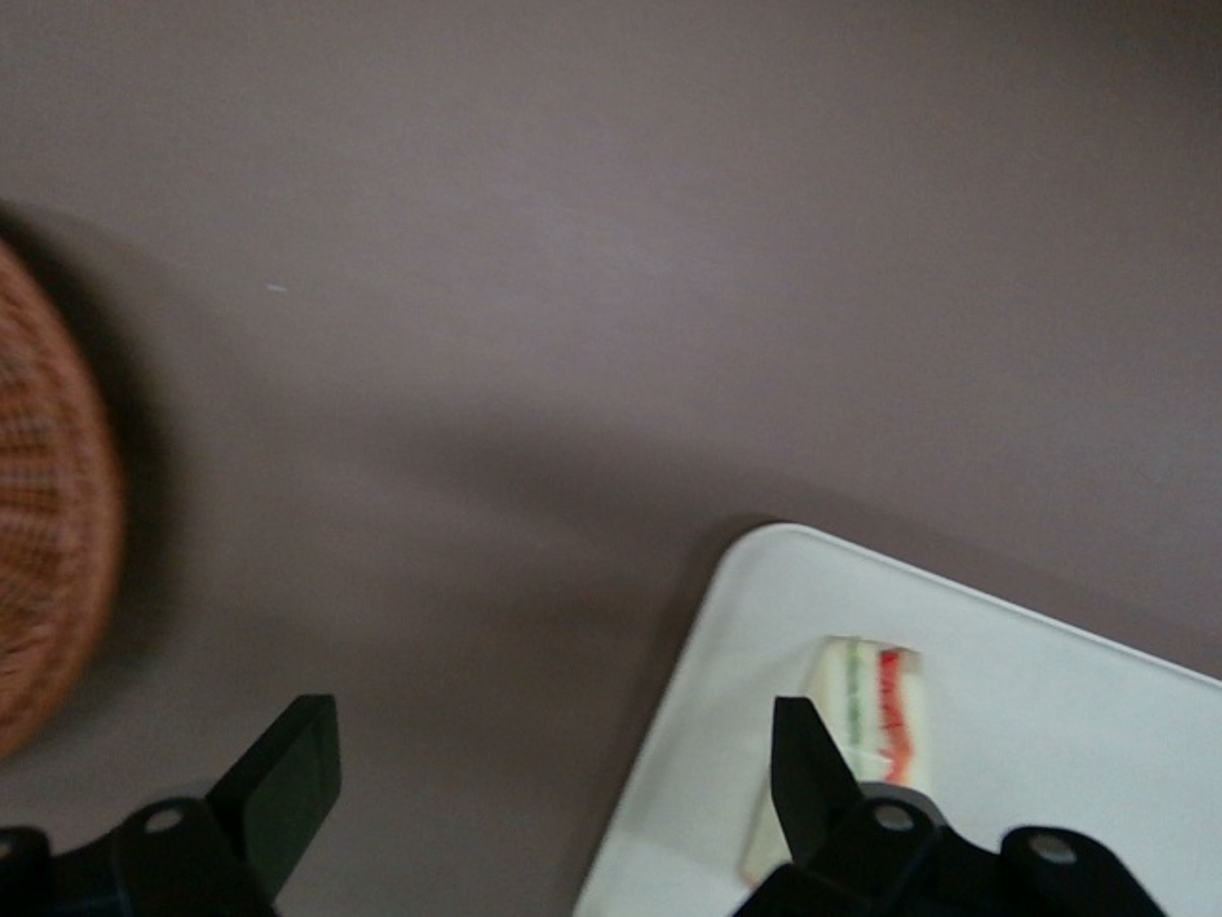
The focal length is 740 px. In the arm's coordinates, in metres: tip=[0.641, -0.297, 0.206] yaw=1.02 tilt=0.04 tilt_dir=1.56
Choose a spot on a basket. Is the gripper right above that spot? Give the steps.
Basket: pixel (52, 558)
Spot straight below the gripper: (574, 516)
Gap right in the picture ≈ -0.240 m
Gap up in the picture ≈ -0.012 m
Picture right, in the arm's axes = (cos(yaw), sin(yaw)) = (cos(1.02), sin(1.02)) = (0.523, 0.852)
Picture up, in the arm's axes = (-sin(yaw), cos(yaw)) = (-0.852, 0.523)
Move = gap right × picture right + gap up × picture up = -0.240 × (0.523, 0.852) + (-0.012) × (-0.852, 0.523) = (-0.115, -0.211) m
Goal = tip + move = (0.641, -0.297) + (-0.115, -0.211) = (0.526, -0.508) m
Length of the move = √((-0.115)² + (-0.211)²) = 0.240 m
Lined up (within 0.02 m)? 0.240 ≥ 0.02, so no
